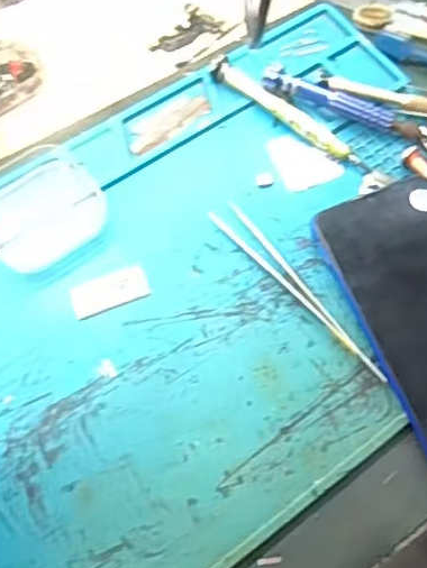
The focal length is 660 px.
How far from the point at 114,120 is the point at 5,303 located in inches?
5.06

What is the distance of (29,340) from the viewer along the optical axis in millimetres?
363

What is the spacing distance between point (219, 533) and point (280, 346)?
9.4 cm

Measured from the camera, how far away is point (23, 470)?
1.110 ft

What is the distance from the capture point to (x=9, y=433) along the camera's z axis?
0.345 meters

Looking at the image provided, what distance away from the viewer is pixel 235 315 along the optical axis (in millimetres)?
359

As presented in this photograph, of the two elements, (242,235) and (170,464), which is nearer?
(170,464)

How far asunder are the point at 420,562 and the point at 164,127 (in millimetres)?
827

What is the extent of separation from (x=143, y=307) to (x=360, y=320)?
0.381 feet

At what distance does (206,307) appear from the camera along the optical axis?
362mm

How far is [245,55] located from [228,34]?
0.027m

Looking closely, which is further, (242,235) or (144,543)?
(242,235)

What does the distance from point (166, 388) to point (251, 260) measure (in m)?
0.082

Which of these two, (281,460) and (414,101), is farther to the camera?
(414,101)

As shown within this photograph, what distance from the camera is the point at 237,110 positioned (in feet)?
1.339

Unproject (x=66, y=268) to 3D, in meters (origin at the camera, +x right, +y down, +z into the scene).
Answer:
(-0.079, -0.009, 0.374)

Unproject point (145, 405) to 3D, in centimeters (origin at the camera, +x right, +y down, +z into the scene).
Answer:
(-3.3, 6.0, 34.3)

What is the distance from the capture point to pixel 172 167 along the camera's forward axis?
0.392m

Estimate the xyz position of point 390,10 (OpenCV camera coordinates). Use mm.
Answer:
(120, -187, 429)

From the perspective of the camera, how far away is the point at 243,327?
35.6 cm

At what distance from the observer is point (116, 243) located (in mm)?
378
